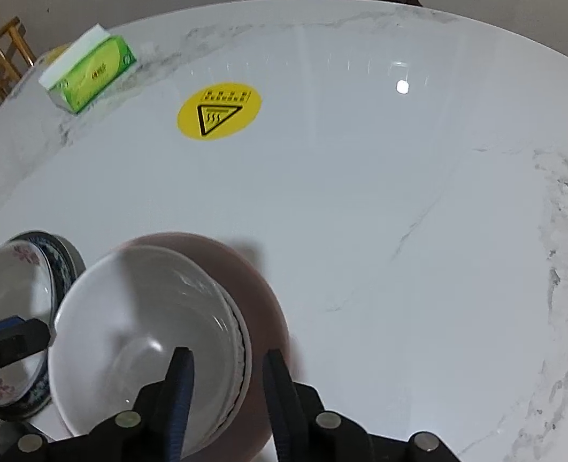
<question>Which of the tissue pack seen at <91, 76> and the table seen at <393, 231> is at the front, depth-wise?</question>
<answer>table</answer>
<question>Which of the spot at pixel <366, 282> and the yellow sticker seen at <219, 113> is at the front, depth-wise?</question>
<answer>spot at pixel <366, 282></answer>
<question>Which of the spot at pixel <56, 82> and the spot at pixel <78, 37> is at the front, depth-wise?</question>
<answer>spot at pixel <56, 82></answer>
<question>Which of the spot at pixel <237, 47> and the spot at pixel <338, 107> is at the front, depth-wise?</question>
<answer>spot at pixel <338, 107></answer>
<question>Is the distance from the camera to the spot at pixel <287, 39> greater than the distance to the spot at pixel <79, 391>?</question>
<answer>Yes</answer>
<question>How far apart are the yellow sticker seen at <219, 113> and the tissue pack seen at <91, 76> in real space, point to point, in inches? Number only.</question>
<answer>9.0</answer>
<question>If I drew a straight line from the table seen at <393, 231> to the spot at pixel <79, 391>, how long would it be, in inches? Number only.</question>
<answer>9.9</answer>
